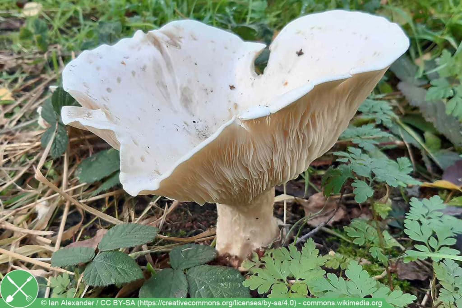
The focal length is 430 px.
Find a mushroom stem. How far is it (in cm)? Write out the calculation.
Location: (247, 225)
Edge pixels: (217, 249), (273, 203)
Size in the image = √((273 − 217)² + (249 − 203)²) = 72 px
Real size ≈ 5.6 cm
Distance from the camera = focal length × real size / size in the image = 430 × 5.6 / 72 = 33.4 cm
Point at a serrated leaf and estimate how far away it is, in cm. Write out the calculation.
Location: (215, 282)
Edge pixels: (187, 278), (248, 288)
Size in the image = √((248 − 187)² + (288 − 278)²) = 62 px
Real size ≈ 4.2 cm
Distance from the camera = focal length × real size / size in the image = 430 × 4.2 / 62 = 29.1 cm
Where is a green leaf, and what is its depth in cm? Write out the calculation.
Location: (287, 270)
Edge pixels: (246, 286), (326, 257)
Size in the image = √((326 − 246)² + (286 − 257)²) = 85 px
Real size ≈ 5.4 cm
Distance from the camera = focal length × real size / size in the image = 430 × 5.4 / 85 = 27.3 cm
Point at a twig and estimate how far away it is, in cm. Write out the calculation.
Location: (65, 194)
Edge pixels: (39, 160), (118, 224)
Size in the image = √((118 − 39)² + (224 − 160)²) = 102 px
Real size ≈ 8.7 cm
Distance from the camera = focal length × real size / size in the image = 430 × 8.7 / 102 = 36.7 cm
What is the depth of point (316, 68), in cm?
30.4
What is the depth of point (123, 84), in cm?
30.6
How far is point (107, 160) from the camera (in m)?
0.395
